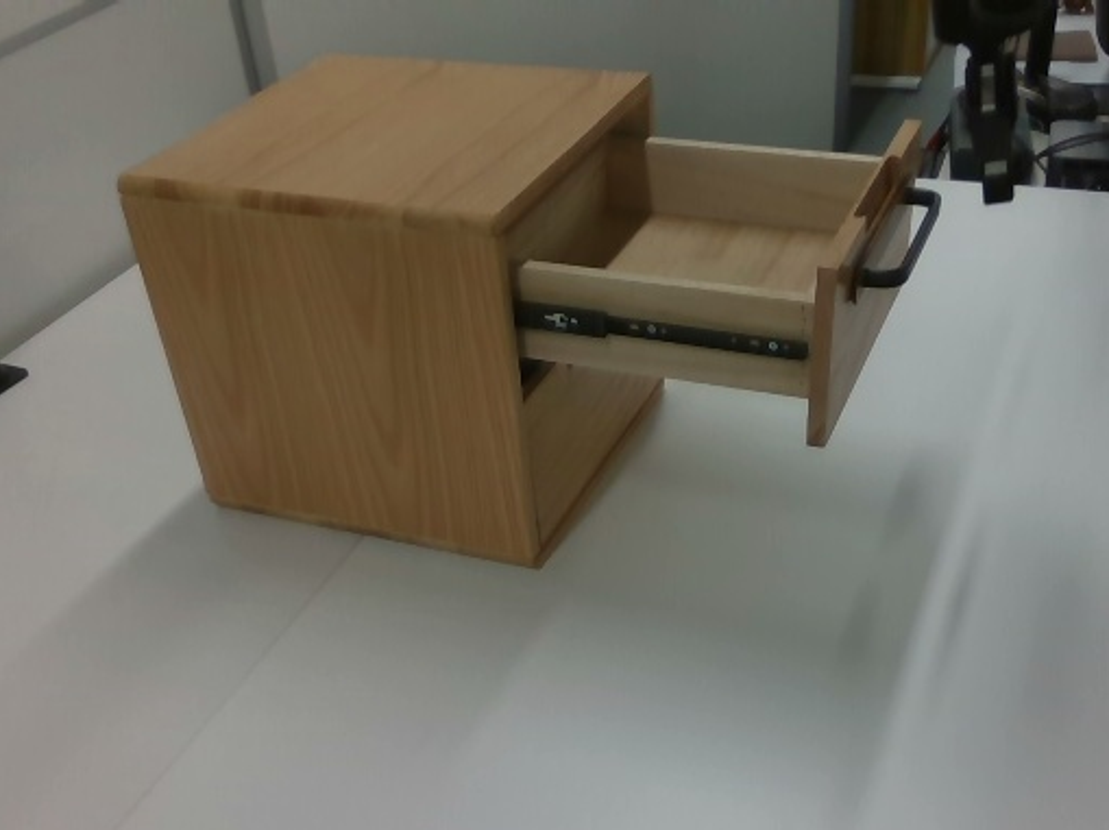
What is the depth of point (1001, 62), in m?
0.940
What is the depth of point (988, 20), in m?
0.926
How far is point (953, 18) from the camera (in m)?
0.936
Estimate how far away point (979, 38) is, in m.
0.934
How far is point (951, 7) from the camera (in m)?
0.933
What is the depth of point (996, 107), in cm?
93.4
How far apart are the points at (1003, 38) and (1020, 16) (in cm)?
1.8
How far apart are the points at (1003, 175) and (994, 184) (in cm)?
1.0
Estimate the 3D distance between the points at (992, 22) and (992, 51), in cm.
1.9
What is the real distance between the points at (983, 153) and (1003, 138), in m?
0.025
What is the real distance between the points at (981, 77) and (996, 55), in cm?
1.7
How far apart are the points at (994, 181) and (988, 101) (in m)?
0.086
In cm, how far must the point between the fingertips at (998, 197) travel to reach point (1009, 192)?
1.2
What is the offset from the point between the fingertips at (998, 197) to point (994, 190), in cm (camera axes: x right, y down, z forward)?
-0.8, -0.1, -1.5
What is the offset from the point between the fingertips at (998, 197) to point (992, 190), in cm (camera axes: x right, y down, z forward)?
-1.0, -0.1, -1.5
